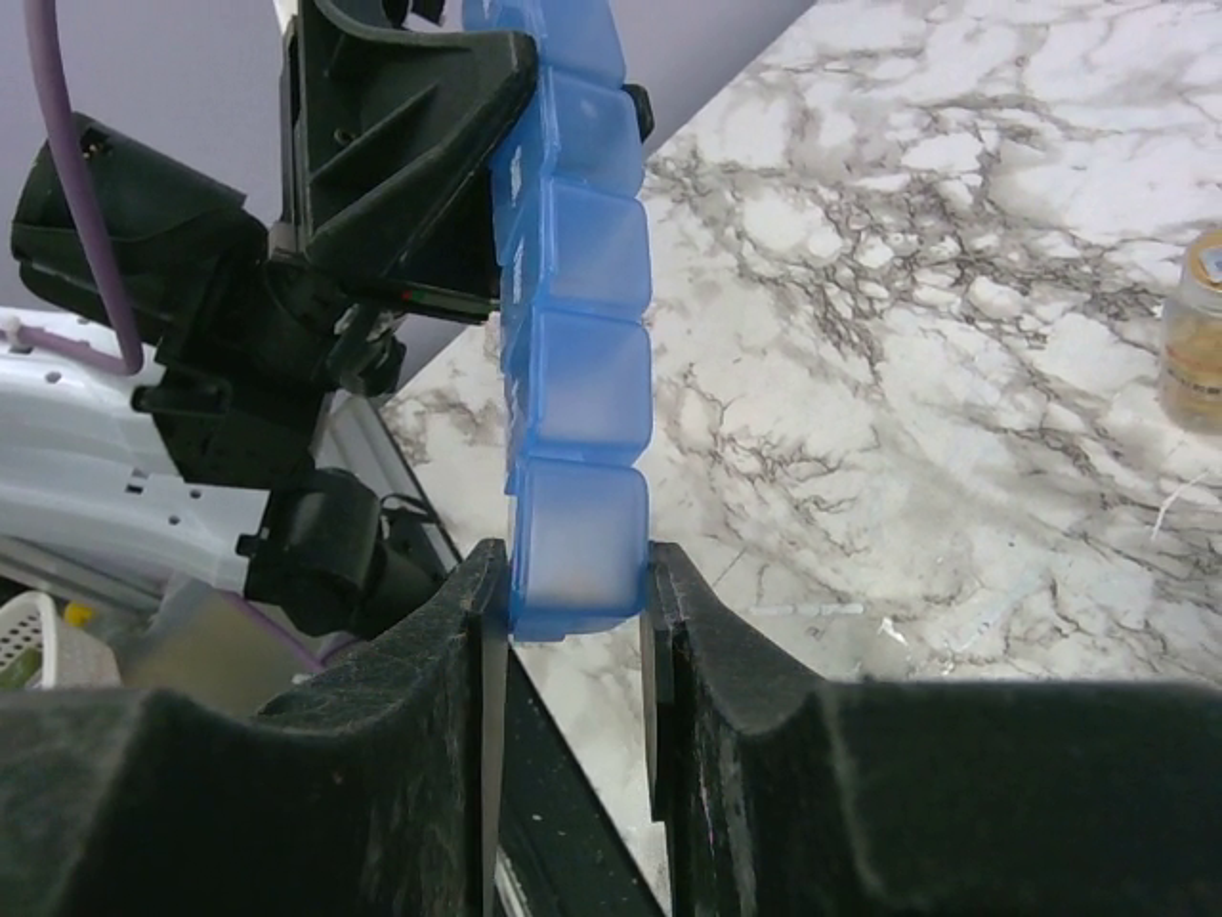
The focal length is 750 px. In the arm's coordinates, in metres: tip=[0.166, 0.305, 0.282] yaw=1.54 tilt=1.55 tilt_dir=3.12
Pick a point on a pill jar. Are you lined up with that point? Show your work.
Pill jar: at (1190, 381)
Going straight down, the gripper lands at: (874, 825)
Gap right in the image ≈ 0.183 m
Gap up in the image ≈ 0.151 m
Image right, in the arm's axes = (cos(yaw), sin(yaw)) = (cos(1.54), sin(1.54)) = (0.031, 1.000)
Image up, in the arm's axes = (-sin(yaw), cos(yaw)) = (-1.000, 0.031)
Move = gap right · image right + gap up · image up = 0.183 · (0.031, 1.000) + 0.151 · (-1.000, 0.031) = (-0.145, 0.188) m
Goal = tip + move = (0.166, 0.305) + (-0.145, 0.188) = (0.021, 0.493) m
Distance to move = √((-0.145)² + 0.188²) = 0.237 m
Lined up (within 0.02 m)? 0.237 ≥ 0.02, so no
